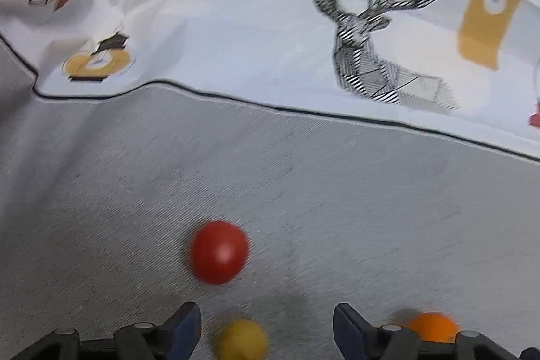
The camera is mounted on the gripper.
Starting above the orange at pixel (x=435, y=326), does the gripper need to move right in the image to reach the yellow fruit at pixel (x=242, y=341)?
no
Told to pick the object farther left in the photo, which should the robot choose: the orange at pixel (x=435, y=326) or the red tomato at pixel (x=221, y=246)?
the red tomato
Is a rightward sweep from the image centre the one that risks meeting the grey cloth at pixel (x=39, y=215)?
no
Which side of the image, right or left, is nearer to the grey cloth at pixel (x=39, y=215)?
left
